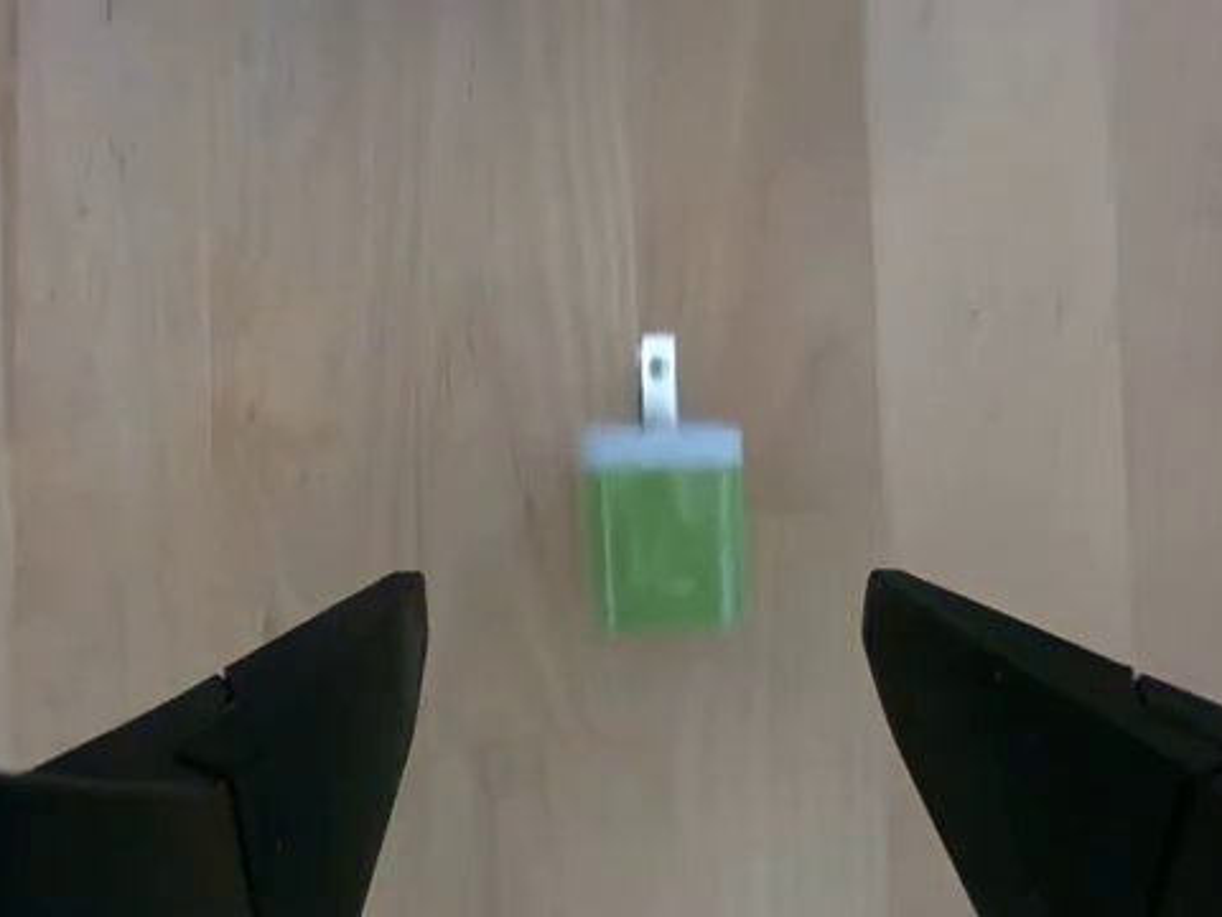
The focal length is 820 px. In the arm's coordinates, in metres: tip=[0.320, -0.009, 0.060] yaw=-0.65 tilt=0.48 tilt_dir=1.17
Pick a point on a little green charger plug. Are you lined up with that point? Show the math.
Little green charger plug: at (665, 510)
Spot straight below the gripper: (648, 589)
Error right in the image ≈ 0.003 m
Error up in the image ≈ 0.014 m
Image right, in the arm's axes = (cos(yaw), sin(yaw)) = (cos(-0.65), sin(-0.65)) = (0.796, -0.605)
Image up, in the arm's axes = (-sin(yaw), cos(yaw)) = (0.605, 0.796)
Move = error right · image right + error up · image up = 0.003 · (0.796, -0.605) + 0.014 · (0.605, 0.796) = (0.011, 0.009) m
New position = tip + move = (0.320, -0.009) + (0.011, 0.009) = (0.331, 0.000) m
Distance to move = √(0.011² + 0.009²) = 0.014 m
Lined up (within 0.02 m)? 0.014 < 0.02, so yes
